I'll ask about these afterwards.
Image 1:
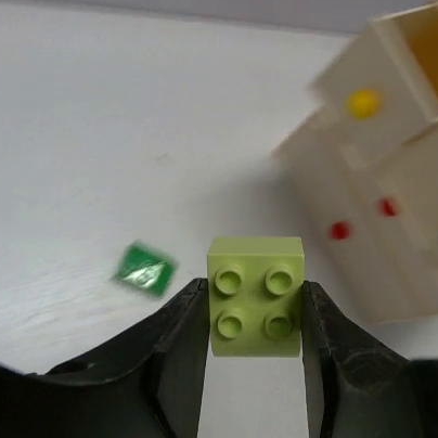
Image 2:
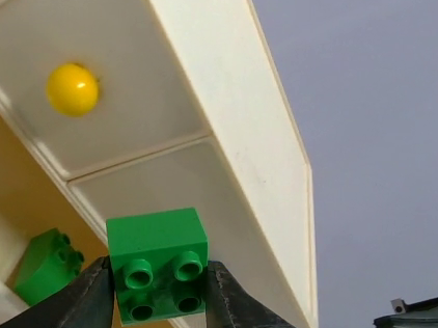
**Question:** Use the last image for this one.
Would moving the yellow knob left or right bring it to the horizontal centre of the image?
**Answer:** Right.

